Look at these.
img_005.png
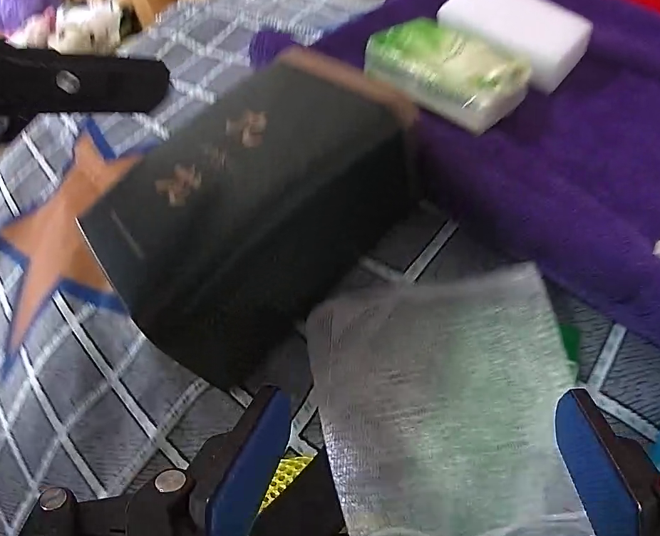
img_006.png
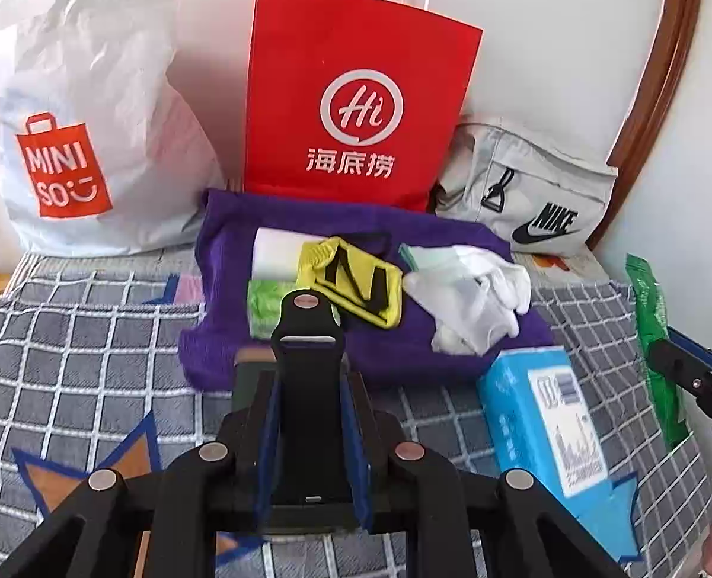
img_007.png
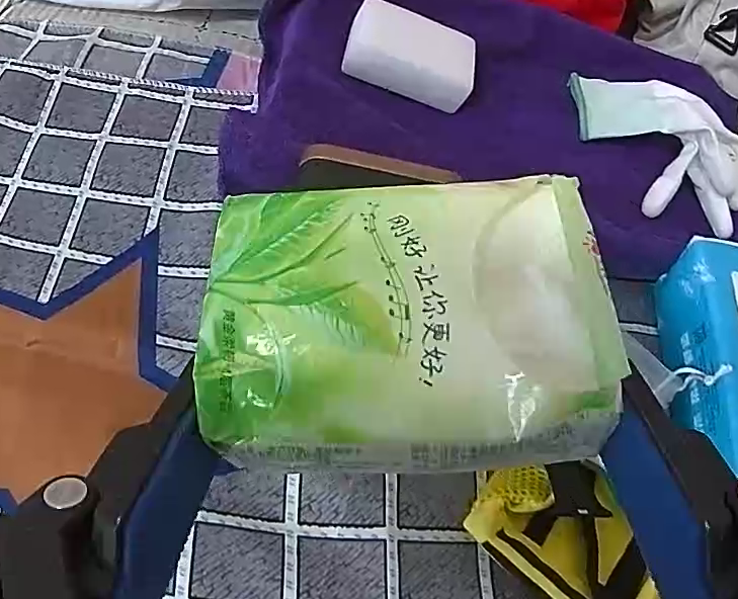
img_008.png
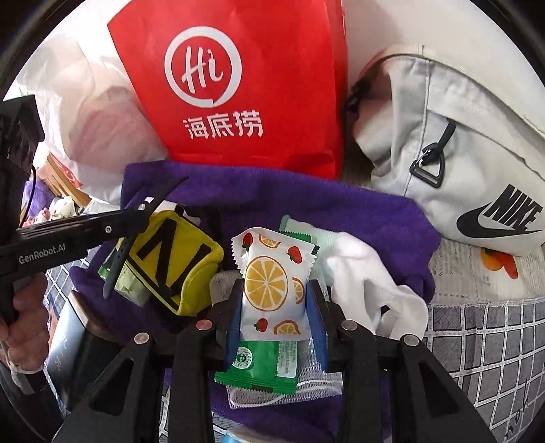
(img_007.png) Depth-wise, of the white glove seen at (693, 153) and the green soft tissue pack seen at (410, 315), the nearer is the green soft tissue pack.
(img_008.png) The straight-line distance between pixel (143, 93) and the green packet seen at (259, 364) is 29.4 centimeters.
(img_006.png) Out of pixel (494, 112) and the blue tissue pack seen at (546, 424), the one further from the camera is pixel (494, 112).
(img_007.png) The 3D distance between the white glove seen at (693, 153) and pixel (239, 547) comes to 36.5 centimeters.
